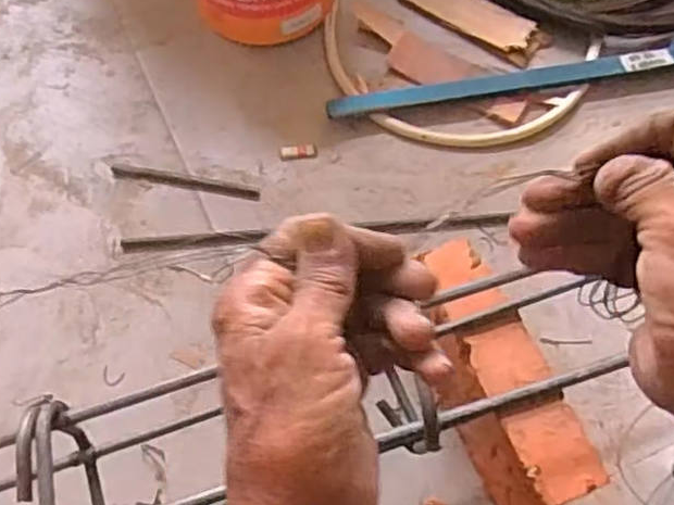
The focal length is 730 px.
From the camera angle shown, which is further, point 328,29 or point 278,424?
point 328,29

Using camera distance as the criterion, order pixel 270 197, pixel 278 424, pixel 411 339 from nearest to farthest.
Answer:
1. pixel 278 424
2. pixel 411 339
3. pixel 270 197

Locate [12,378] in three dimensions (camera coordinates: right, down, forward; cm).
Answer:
(-26.9, 10.4, 59.3)

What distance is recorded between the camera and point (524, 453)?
497 mm

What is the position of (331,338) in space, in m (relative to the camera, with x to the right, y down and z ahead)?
(-0.003, 0.031, 0.271)

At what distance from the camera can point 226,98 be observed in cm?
71.6

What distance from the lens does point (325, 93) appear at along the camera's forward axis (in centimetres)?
71.9

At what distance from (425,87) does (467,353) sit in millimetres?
304

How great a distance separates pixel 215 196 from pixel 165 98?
127mm

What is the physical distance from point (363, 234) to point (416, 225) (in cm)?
36.8

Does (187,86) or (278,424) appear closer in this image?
(278,424)

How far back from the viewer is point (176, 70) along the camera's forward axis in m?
0.727

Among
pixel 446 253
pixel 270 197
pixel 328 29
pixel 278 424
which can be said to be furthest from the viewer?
pixel 328 29

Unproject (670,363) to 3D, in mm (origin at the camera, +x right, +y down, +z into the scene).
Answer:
(126, 42, 294)

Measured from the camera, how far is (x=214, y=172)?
680 millimetres

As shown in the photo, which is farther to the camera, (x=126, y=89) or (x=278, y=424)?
(x=126, y=89)

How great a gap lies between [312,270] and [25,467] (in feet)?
0.623

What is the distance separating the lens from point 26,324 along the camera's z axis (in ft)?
2.000

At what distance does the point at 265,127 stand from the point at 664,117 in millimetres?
440

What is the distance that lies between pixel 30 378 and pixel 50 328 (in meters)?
0.044

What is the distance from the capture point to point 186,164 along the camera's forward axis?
68.0 cm

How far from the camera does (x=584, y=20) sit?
74.8 cm

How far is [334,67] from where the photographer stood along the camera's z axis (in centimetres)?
72.9
